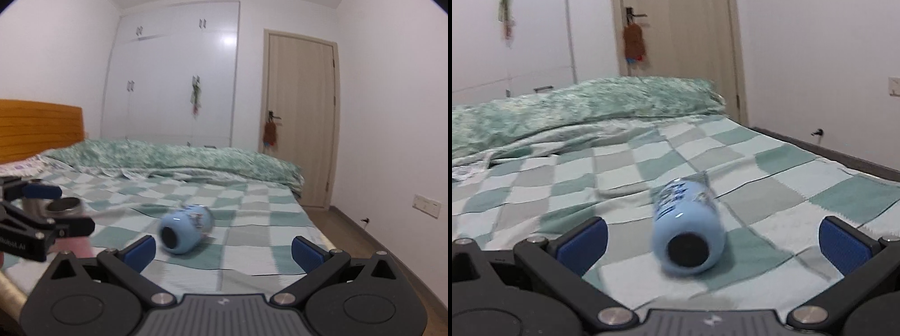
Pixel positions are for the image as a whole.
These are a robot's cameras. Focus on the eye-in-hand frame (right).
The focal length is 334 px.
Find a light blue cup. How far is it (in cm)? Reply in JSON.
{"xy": [688, 226], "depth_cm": 32.6}
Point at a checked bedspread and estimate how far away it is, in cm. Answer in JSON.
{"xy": [547, 192], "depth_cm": 60.5}
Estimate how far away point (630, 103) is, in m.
1.012
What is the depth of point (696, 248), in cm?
33.0
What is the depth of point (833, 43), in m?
1.677
